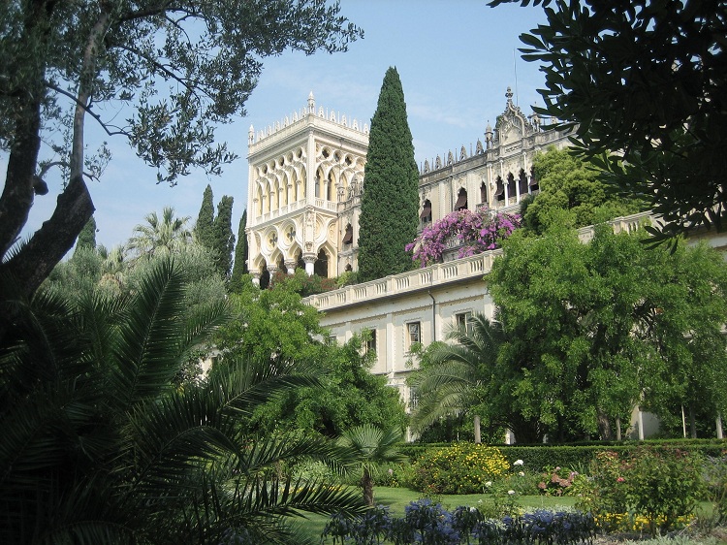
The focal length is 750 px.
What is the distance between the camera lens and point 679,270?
18.4 metres

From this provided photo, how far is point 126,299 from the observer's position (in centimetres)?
852

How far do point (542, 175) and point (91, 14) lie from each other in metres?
27.8

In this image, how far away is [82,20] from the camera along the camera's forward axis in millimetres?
8125

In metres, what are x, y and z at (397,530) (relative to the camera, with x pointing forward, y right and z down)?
(7.17, 0.33, 2.48)

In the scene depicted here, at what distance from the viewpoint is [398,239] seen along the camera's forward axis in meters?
41.1

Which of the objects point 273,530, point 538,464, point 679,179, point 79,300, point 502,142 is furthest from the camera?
point 502,142

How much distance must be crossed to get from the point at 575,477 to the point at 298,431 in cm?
601

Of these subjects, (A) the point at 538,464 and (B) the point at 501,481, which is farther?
(A) the point at 538,464

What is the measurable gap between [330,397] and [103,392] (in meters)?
11.7

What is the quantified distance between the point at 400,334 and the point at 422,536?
23532 millimetres

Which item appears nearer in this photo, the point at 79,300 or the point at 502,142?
the point at 79,300

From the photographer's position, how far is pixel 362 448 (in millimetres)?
12086

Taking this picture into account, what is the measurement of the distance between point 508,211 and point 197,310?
114 ft

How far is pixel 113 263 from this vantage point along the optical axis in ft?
96.2

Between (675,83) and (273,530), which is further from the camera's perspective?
(273,530)

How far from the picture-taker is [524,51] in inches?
182

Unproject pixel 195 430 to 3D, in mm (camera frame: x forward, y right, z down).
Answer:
(5855, -1317, 1233)

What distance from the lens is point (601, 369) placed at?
1770 cm

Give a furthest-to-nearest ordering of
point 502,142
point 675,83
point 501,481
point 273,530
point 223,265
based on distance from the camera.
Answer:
point 223,265, point 502,142, point 501,481, point 273,530, point 675,83

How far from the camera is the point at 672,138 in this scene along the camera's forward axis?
554 cm

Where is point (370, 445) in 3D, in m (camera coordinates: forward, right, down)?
(12.63, 0.12, 2.92)

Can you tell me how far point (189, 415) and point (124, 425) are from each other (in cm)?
67
